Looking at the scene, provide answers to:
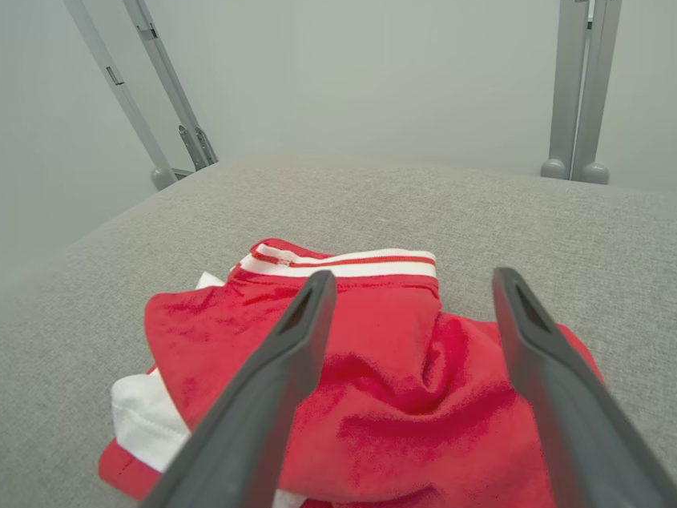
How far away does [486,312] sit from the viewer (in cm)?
22.4

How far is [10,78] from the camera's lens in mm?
712

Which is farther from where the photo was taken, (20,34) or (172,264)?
(20,34)

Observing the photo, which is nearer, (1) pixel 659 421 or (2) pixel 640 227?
(1) pixel 659 421

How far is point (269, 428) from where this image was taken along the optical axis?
71 mm

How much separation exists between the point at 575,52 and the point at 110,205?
2.990 ft

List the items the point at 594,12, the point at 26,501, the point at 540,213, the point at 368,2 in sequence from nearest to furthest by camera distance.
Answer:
the point at 26,501 < the point at 540,213 < the point at 594,12 < the point at 368,2

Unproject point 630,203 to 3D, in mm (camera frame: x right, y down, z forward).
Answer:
(233, -41, 285)

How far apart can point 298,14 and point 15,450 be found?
75.3cm

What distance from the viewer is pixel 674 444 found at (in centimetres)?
14.4

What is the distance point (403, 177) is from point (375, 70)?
408 millimetres

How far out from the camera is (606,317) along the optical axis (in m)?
0.20

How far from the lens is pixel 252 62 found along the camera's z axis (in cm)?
90.3

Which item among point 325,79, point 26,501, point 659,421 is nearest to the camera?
point 659,421

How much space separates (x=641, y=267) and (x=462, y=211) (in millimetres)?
136

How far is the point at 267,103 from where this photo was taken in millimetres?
962

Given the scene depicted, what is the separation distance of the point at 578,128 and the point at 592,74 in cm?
8.1

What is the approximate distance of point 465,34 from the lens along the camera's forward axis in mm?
575

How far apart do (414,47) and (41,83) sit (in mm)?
652

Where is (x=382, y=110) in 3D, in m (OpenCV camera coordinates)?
(0.086, -0.278, 0.763)

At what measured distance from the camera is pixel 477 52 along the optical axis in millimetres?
580

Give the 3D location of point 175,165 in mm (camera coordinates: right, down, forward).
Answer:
(-432, -238, 1132)

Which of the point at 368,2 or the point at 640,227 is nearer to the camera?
the point at 640,227
